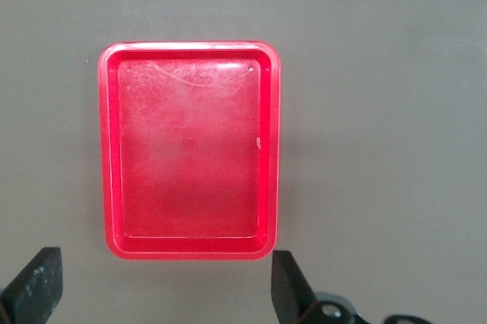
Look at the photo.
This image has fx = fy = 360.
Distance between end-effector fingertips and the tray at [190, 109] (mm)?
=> 400 mm.
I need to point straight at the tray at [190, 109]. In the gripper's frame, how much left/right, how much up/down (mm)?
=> Right: 9 mm, then up: 41 mm.
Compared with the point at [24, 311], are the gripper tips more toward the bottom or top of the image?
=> Top.
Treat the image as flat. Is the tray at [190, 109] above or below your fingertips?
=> Above.
